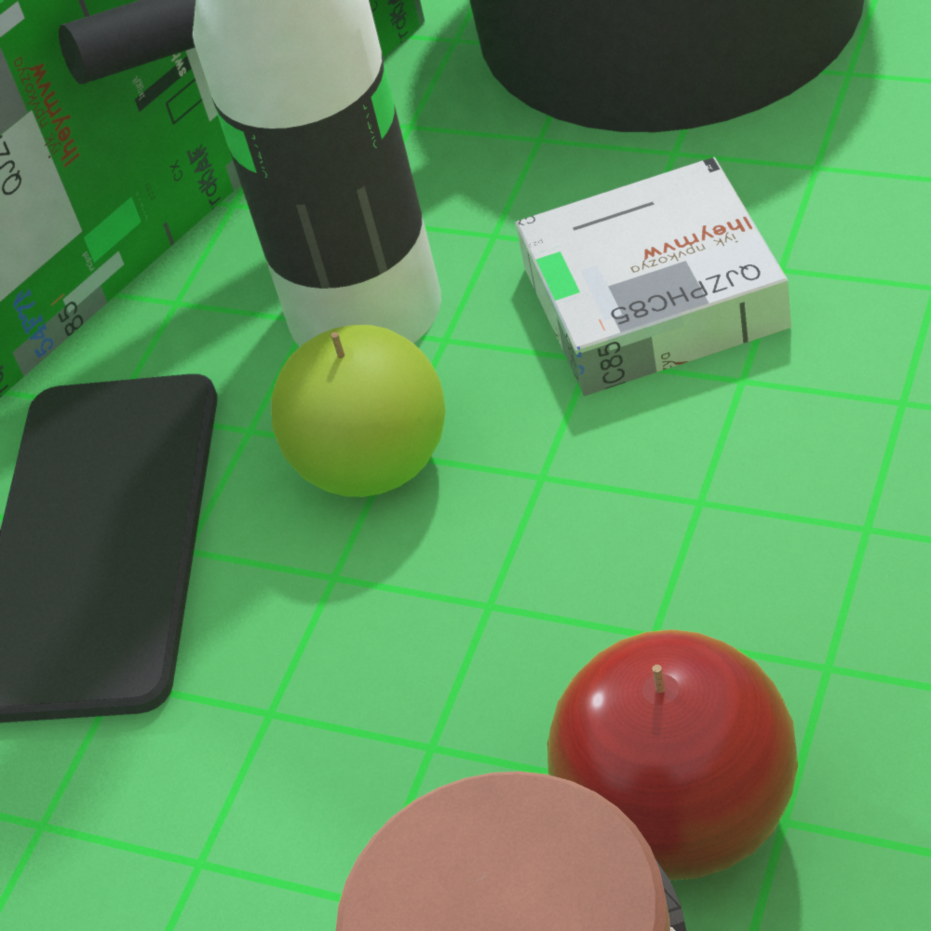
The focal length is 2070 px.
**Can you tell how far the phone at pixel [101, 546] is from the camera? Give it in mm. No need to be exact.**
725

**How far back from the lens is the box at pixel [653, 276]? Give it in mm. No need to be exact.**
742

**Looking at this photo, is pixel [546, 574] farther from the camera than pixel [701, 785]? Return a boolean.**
True

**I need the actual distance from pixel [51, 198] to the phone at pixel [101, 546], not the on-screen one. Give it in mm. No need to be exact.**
139

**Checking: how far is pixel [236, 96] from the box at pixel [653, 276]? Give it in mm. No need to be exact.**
163

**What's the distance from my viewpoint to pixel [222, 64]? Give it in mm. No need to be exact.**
677

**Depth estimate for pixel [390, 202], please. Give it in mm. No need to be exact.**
729

